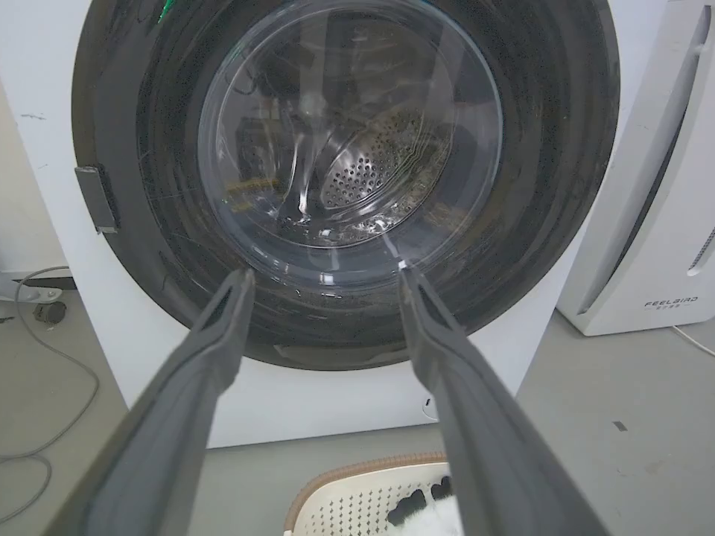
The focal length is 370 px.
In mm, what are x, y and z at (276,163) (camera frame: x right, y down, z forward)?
(-90, -115, 393)

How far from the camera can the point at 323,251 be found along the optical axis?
1.481ft

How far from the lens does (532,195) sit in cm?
38.4

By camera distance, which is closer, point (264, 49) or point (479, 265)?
point (264, 49)

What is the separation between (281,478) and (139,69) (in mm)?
574

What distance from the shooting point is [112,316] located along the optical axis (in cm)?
40.9

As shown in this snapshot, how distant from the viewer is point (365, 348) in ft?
1.46

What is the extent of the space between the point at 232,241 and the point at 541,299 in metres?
0.42

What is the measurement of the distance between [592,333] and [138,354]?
939mm

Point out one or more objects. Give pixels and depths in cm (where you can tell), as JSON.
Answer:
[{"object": "glass bowl window", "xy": [351, 126]}, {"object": "white FEELBIRD appliance", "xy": [685, 224], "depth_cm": 70.7}]

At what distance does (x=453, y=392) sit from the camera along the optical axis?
2.58 inches

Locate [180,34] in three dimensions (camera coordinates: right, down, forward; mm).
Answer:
(-140, -185, 269)

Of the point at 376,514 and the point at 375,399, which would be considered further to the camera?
the point at 375,399

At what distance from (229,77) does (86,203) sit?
0.561 ft

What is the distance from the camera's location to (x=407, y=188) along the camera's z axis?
44.5 cm

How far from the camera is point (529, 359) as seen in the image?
593 millimetres

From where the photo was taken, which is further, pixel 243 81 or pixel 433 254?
pixel 433 254

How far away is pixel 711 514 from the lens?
561 millimetres
